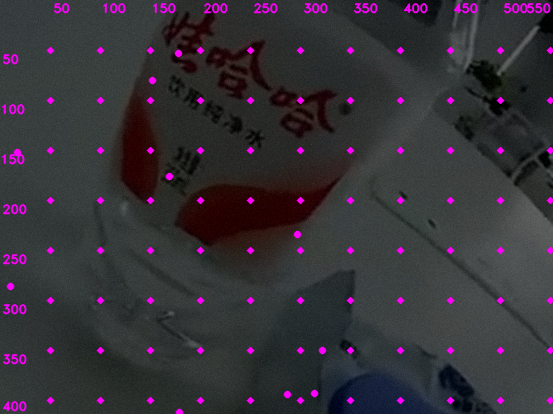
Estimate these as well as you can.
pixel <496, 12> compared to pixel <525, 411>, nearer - pixel <525, 411>
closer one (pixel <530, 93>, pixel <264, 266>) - pixel <264, 266>
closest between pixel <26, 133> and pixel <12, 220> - pixel <12, 220>
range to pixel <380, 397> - 14.6 cm
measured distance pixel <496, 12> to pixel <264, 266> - 605.4 cm
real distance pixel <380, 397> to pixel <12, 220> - 16.1 cm
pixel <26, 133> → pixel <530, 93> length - 615.8 cm
